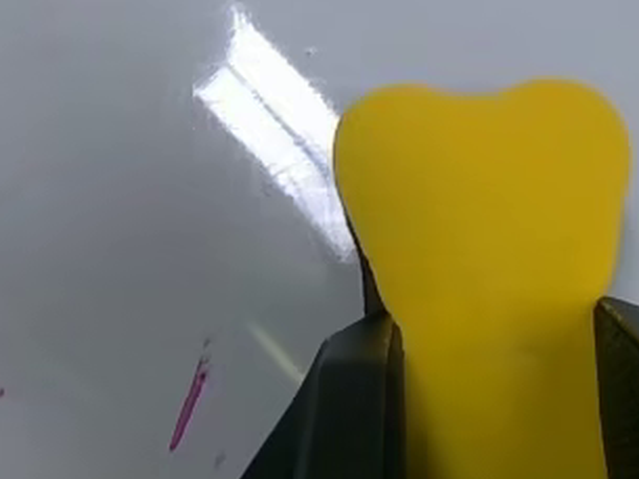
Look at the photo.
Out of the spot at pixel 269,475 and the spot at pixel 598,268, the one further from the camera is the spot at pixel 598,268.
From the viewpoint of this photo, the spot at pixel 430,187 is 99mm away.
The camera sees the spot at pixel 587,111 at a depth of 101mm.
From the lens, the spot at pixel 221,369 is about 124mm away.
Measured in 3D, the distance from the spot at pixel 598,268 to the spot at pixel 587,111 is 20mm.
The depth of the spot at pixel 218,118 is 132mm.
